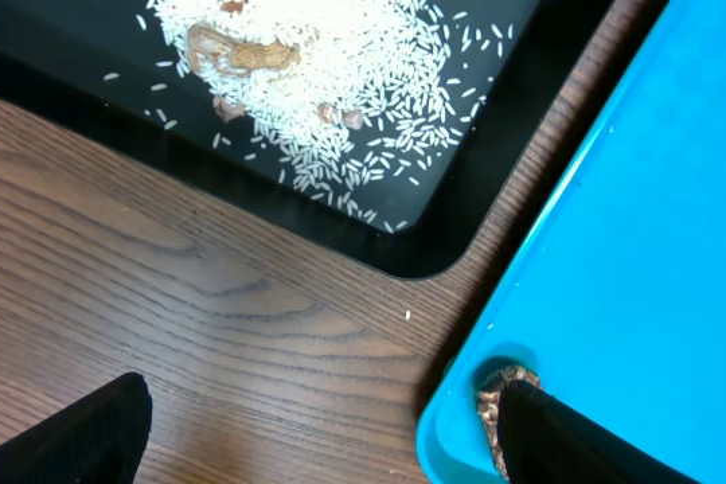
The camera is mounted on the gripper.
**Question:** For the black tray located at column 49, row 45, give the up-or-down offset from the gripper's boresight in the wrist image. Answer in cm.
**Answer:** 6.7 centimeters up

**Question:** Is the black tray located at column 49, row 45 to the gripper's left or to its right?
**Answer:** left

**Question:** distance camera the black tray located at column 49, row 45
Answer in cm.
**Answer:** 18.8 centimeters

